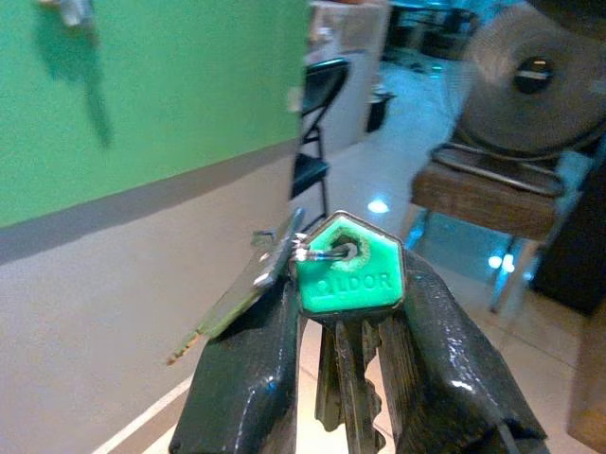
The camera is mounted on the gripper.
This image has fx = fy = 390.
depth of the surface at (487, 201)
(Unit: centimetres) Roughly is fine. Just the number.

109

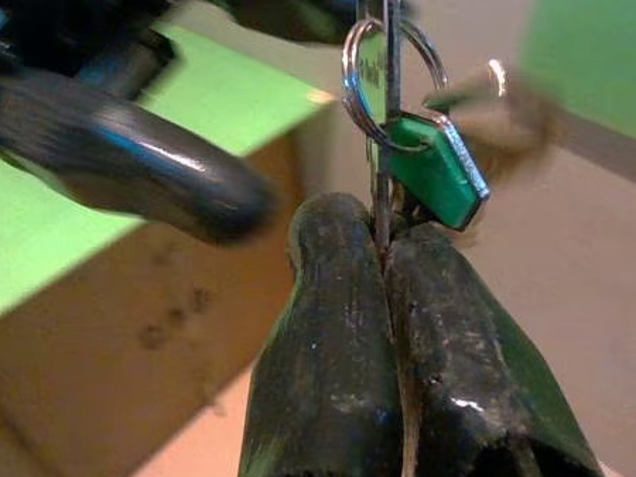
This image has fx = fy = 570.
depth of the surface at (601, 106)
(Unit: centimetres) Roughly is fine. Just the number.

49

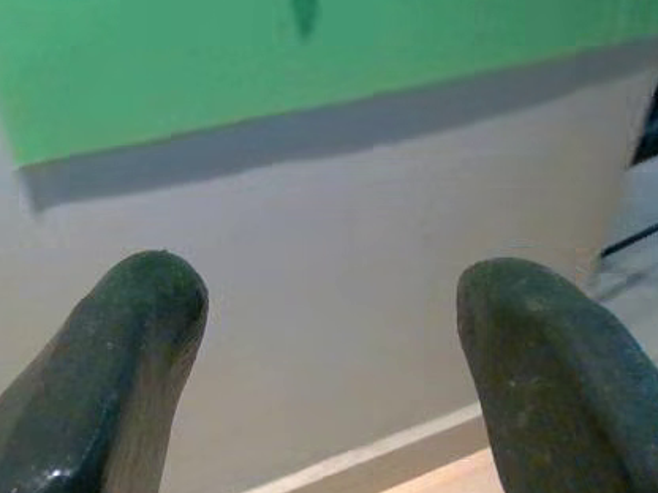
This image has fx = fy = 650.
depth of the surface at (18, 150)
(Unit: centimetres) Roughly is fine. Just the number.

44

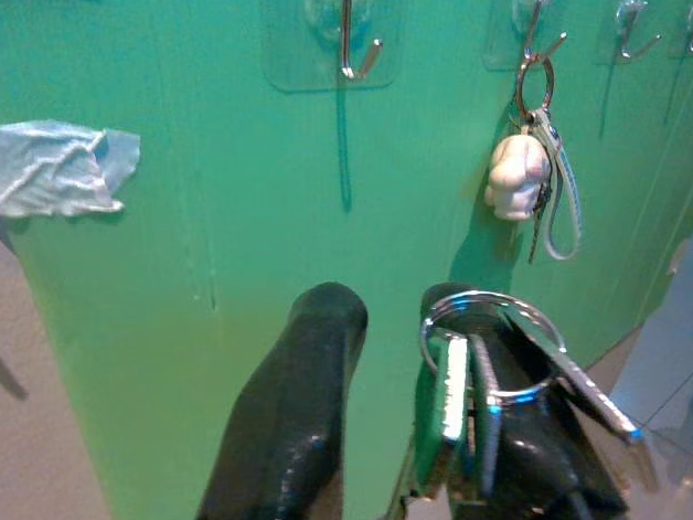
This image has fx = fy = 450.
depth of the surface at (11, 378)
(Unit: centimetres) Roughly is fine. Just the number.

13

